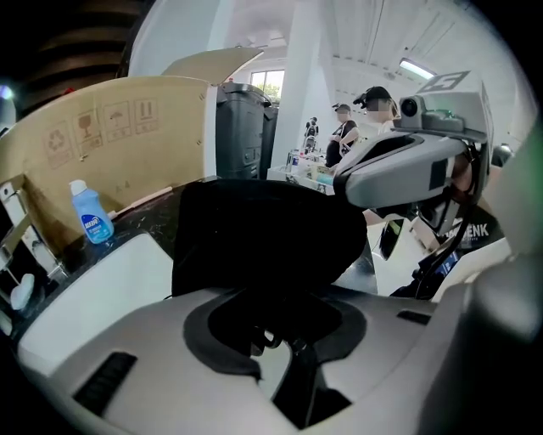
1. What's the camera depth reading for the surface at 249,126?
~819 millimetres.
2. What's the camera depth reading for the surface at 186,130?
~252 millimetres.
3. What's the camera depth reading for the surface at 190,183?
~349 millimetres.
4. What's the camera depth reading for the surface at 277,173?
~775 millimetres.
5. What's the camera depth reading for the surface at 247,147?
~885 millimetres.
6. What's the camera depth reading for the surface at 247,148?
~893 millimetres.
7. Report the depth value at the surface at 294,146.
~1108 millimetres.
